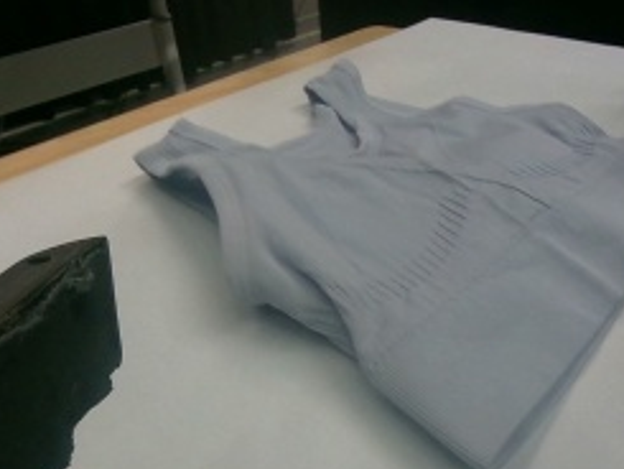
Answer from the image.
What's the distance from my viewpoint to pixel <16, 59>?
Options: 337.7 centimetres | 669.3 centimetres | 170.4 centimetres | 1326.5 centimetres
Answer:
170.4 centimetres
Which is the far one, pixel <263, 8> or pixel <120, 36>?
Options: pixel <263, 8> | pixel <120, 36>
Answer:
pixel <263, 8>
Less than 39 centimetres between the lens and pixel <250, 365>?
Options: No | Yes
Answer:
Yes
Determine whether pixel <452, 258> is positioned at a distance of less than 50 centimetres from the camera.
Options: No | Yes
Answer:
Yes
Which is at less depth: pixel <166, 200> or pixel <278, 212>?
Options: pixel <166, 200> | pixel <278, 212>
Answer:
pixel <278, 212>
